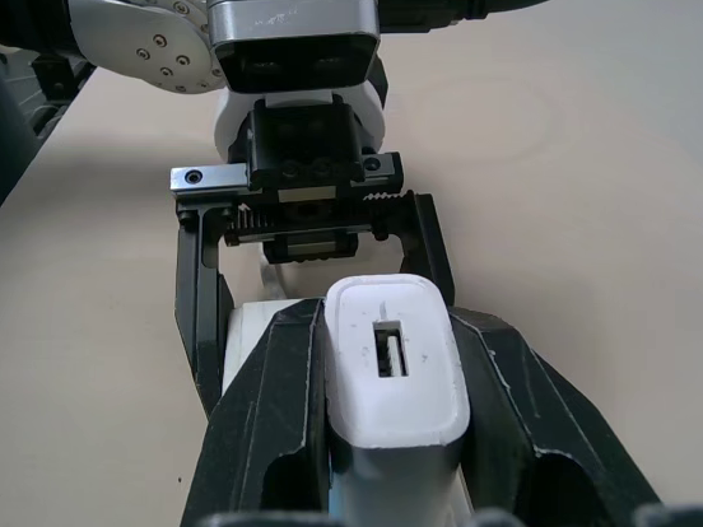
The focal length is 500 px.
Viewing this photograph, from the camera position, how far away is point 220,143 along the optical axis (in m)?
0.18

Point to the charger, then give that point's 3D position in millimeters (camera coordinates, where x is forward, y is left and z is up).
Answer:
[391,371], at (82, -7, -17)

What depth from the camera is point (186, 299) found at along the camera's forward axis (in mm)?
145

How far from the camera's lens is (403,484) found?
0.08m

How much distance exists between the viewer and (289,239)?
0.594ft

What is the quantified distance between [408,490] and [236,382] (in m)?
0.03

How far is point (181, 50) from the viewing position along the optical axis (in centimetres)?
21.0

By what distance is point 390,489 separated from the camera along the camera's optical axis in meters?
0.08

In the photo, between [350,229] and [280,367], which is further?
[350,229]

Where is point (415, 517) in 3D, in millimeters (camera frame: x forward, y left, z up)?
(81, -10, -41)

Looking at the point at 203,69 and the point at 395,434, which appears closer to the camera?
the point at 395,434

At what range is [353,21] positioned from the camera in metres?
0.11

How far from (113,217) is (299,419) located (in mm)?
221

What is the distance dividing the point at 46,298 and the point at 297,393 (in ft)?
0.60

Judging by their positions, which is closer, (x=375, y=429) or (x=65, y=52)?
(x=375, y=429)

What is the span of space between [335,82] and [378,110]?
4.5cm

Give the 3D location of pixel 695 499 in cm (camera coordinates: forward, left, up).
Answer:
(15.3, -10.5, -7.2)

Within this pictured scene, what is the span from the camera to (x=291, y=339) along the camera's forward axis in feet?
0.26
